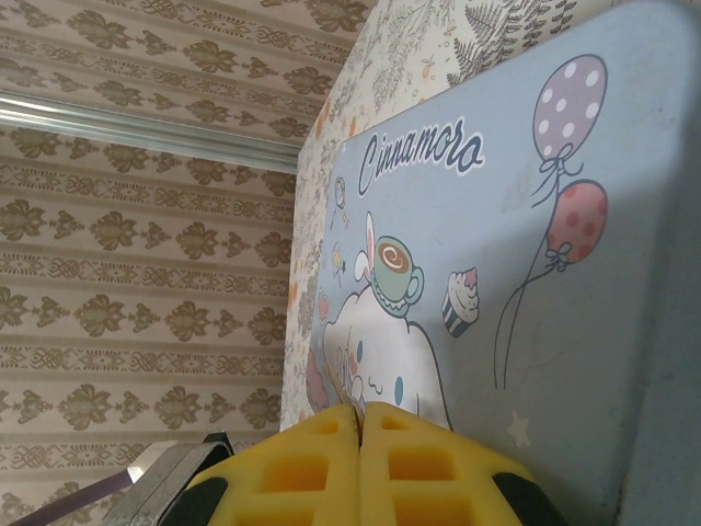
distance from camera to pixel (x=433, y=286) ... 4.6 in
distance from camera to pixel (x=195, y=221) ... 30.1 in
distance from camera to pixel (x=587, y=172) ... 3.1 in
